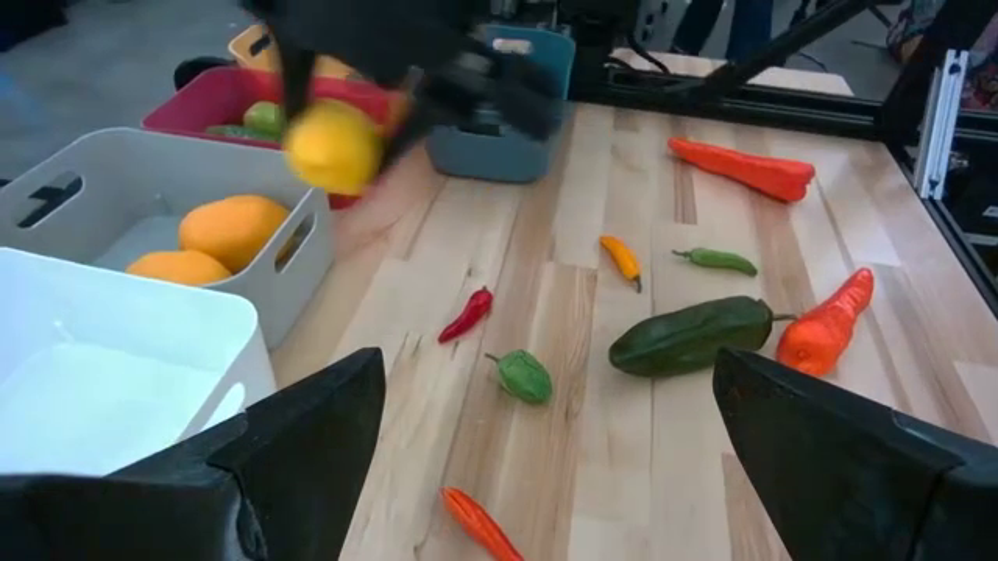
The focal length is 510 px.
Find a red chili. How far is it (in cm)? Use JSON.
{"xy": [467, 314], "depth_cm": 37.0}
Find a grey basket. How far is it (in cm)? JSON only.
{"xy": [290, 290], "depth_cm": 35.3}
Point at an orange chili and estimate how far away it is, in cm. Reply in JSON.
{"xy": [622, 259], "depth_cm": 41.5}
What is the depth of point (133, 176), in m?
0.407
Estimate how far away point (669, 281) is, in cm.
41.3
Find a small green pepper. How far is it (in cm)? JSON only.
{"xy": [524, 376], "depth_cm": 32.1}
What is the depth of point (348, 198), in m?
0.465
